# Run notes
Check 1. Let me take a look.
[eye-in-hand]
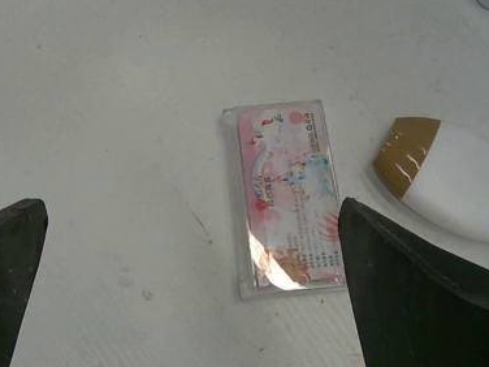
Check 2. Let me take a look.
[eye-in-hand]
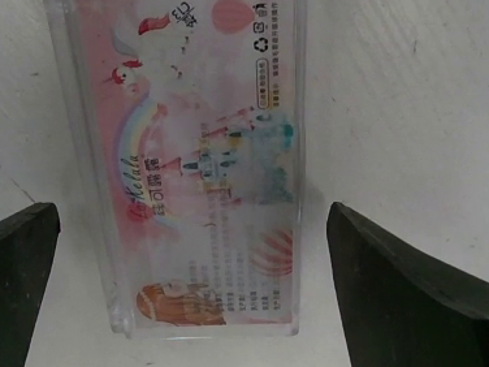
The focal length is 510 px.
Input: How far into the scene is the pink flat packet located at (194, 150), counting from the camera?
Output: 0.134 m
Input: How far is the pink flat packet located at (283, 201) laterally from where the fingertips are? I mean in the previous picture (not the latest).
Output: 0.048 m to the right
